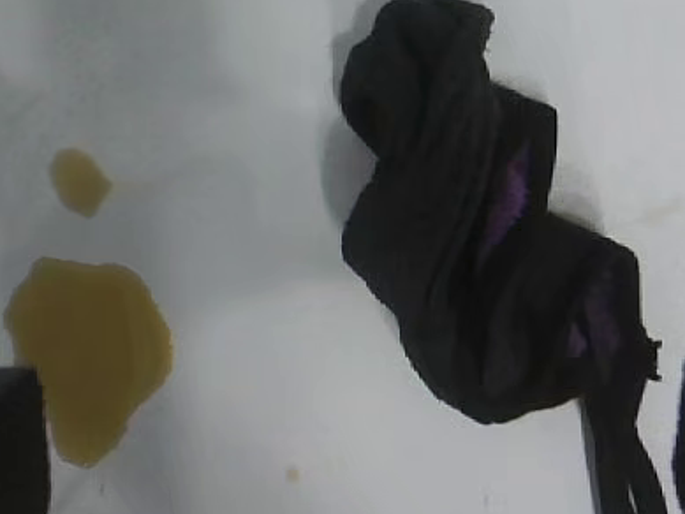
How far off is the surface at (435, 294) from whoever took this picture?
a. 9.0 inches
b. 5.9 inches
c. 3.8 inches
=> a
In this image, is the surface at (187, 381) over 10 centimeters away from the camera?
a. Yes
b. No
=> a
